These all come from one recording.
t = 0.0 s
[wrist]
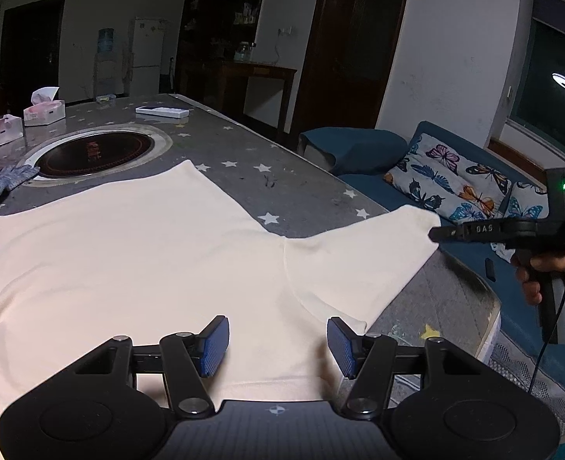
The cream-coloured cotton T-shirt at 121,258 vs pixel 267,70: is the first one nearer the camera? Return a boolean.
True
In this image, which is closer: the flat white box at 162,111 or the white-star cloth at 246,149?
The white-star cloth.
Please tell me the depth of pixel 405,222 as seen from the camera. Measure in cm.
I'd estimate 34.4 centimetres.
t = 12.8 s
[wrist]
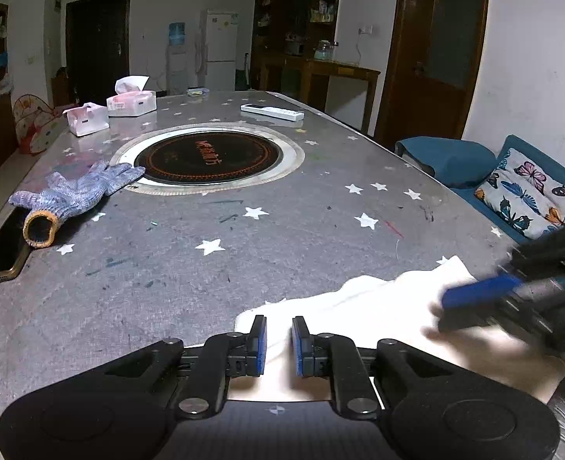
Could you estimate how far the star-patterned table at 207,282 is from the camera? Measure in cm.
About 21.3 centimetres.
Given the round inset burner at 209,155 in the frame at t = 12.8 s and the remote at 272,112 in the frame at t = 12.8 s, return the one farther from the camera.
The remote is further.
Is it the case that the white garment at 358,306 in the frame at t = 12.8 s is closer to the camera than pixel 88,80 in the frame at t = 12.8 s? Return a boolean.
True
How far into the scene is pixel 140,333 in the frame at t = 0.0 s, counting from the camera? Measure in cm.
Maybe 16.3 centimetres.
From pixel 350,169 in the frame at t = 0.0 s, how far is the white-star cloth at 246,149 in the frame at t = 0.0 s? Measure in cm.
roughly 90.4 centimetres
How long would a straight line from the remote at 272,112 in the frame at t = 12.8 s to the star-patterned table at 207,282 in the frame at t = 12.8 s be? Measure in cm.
That's roughly 52.7 centimetres.
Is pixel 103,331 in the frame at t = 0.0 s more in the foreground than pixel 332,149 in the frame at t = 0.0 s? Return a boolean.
True
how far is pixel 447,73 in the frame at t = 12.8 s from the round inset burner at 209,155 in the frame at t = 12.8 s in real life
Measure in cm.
I get 216.7 centimetres.
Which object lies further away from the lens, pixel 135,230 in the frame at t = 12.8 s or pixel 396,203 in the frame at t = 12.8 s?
Pixel 396,203 in the frame at t = 12.8 s is the farther one.
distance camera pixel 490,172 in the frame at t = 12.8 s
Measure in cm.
Pixel 490,172 in the frame at t = 12.8 s sits about 126.6 centimetres away.
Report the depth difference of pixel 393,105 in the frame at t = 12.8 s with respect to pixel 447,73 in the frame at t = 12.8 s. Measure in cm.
Pixel 393,105 in the frame at t = 12.8 s is 50.1 centimetres farther back.
